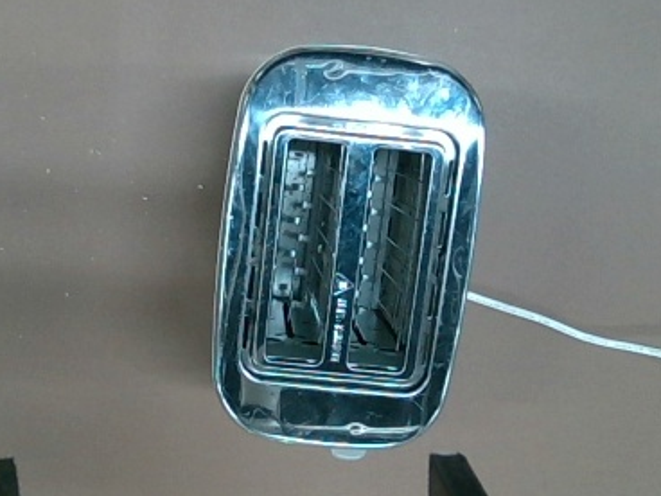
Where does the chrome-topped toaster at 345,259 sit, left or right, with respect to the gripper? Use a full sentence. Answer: In this image, the chrome-topped toaster at 345,259 sits on the gripper's right.
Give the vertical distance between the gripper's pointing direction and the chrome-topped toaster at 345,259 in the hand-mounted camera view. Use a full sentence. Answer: The vertical component of the chrome-topped toaster at 345,259's offset from the gripper axis, in the wrist image, is 2 mm up.
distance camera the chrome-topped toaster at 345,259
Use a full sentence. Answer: The chrome-topped toaster at 345,259 sits 426 mm from the camera.
